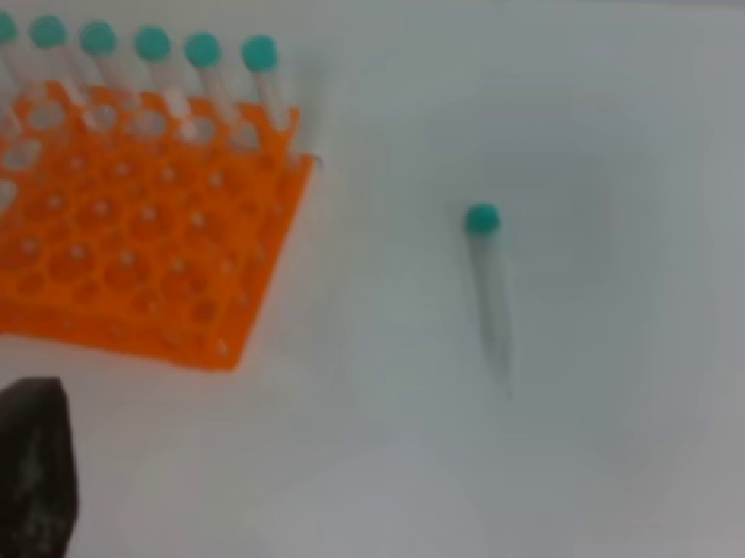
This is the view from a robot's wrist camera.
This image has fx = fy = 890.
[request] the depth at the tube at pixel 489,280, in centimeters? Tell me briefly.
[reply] Looks like 54.8 cm.
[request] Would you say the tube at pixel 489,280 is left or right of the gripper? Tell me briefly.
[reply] Right, no doubt.
